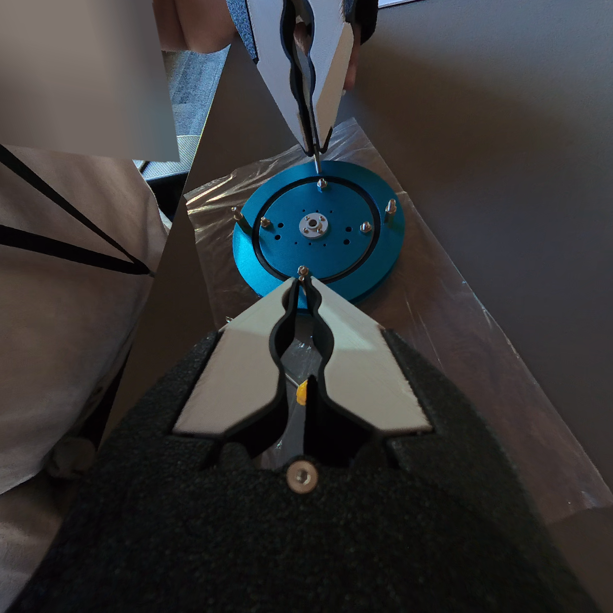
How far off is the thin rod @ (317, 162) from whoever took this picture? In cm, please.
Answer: around 19.6 centimetres
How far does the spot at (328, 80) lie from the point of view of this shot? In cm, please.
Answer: around 16.4 centimetres
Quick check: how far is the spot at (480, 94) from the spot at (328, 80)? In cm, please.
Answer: around 16.1 centimetres
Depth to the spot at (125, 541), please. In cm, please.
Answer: around 4.3 centimetres
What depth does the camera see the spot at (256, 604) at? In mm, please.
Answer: around 38 millimetres
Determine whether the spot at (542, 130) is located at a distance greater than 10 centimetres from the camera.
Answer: yes
